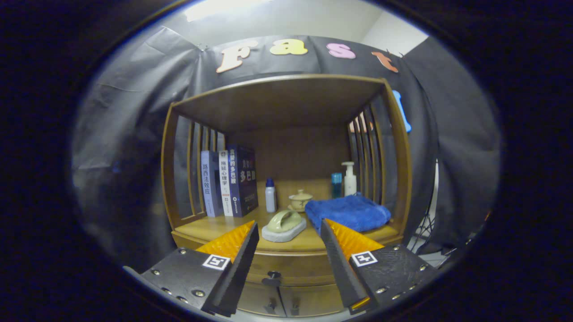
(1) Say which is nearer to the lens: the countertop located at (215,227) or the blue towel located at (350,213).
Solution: the blue towel
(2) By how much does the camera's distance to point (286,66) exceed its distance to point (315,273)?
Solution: 0.381m
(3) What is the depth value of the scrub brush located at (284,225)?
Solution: 0.299m
